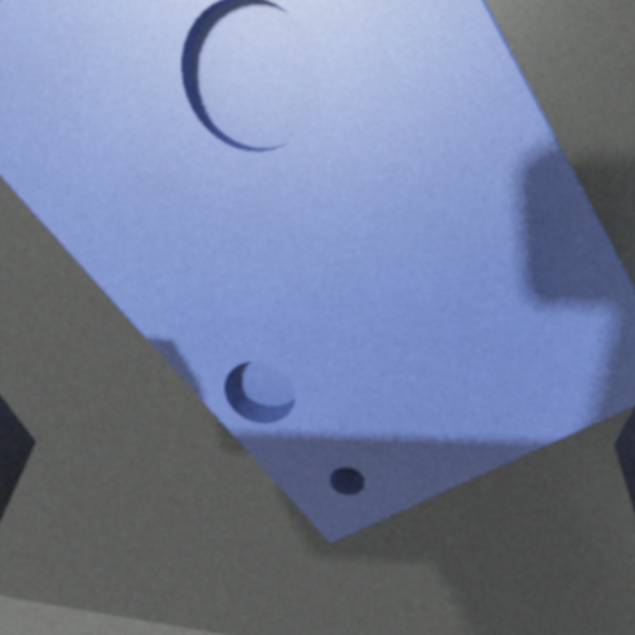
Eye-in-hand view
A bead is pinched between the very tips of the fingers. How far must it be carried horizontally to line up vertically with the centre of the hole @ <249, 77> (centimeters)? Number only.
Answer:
5.4
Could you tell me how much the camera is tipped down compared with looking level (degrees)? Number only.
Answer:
64
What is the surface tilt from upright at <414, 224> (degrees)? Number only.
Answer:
90
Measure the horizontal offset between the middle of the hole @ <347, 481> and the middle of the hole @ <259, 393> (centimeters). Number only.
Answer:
3.4
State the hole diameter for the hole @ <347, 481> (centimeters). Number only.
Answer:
1.0
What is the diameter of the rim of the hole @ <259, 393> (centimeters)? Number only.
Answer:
1.8
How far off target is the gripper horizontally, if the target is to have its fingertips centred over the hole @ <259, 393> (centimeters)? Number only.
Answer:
3.0
